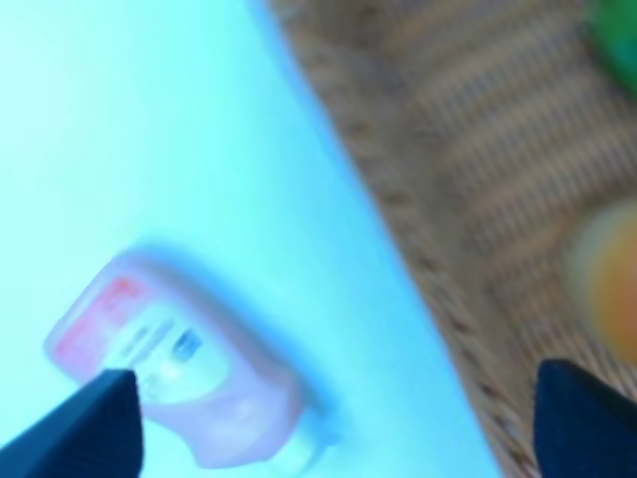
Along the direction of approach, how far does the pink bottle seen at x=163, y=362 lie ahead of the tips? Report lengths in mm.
Approximately 99 mm.
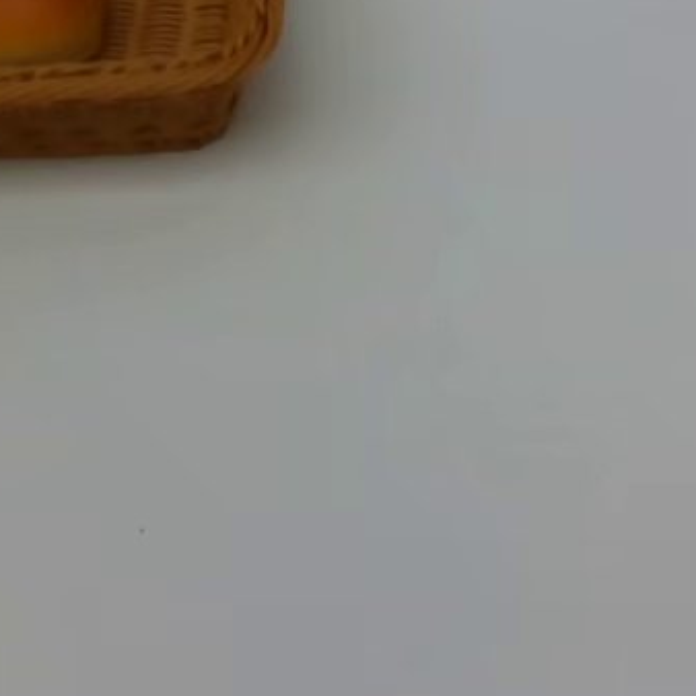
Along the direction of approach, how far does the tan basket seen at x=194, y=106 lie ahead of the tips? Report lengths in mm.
Approximately 396 mm.
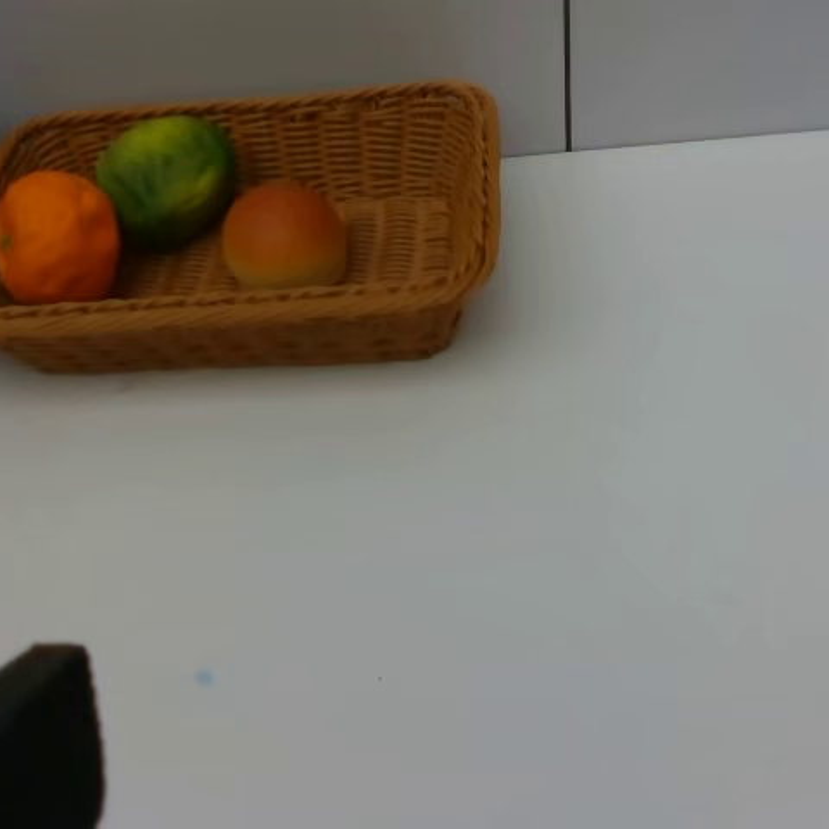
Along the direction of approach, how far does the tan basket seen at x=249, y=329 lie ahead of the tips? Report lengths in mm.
Approximately 392 mm.
